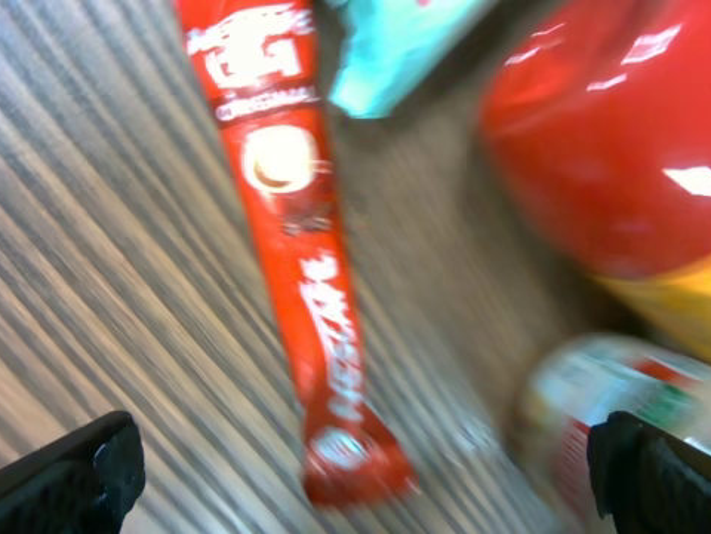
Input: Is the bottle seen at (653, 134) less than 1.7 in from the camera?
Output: no
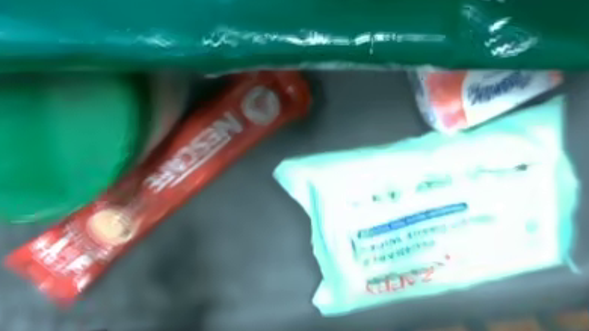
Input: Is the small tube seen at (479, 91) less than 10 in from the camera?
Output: yes
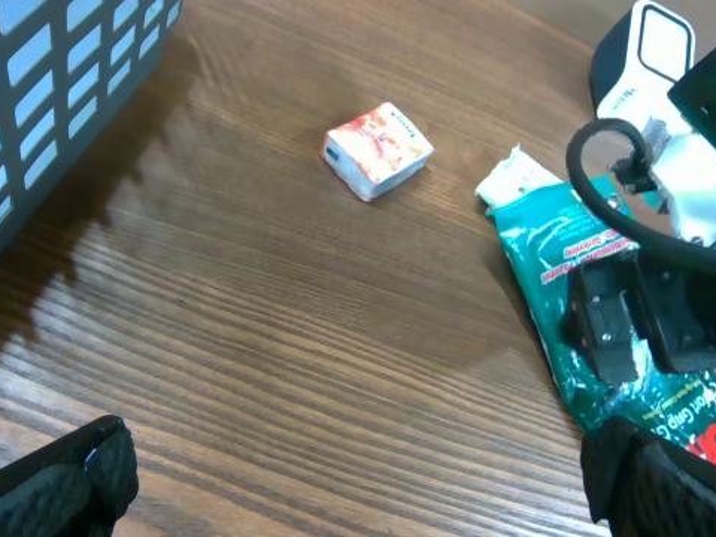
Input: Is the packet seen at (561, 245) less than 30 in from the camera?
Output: yes
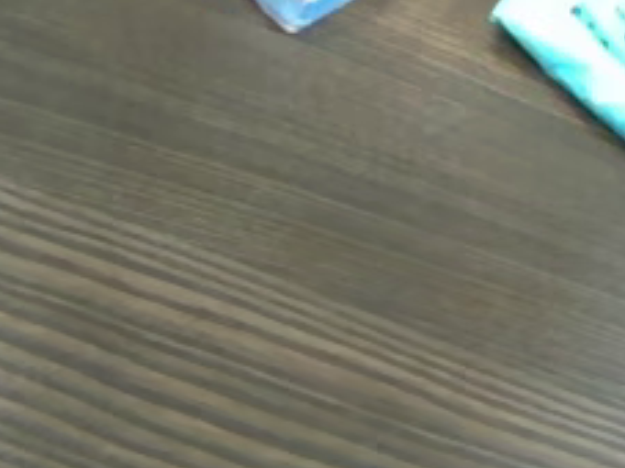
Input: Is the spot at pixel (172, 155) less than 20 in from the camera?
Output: yes
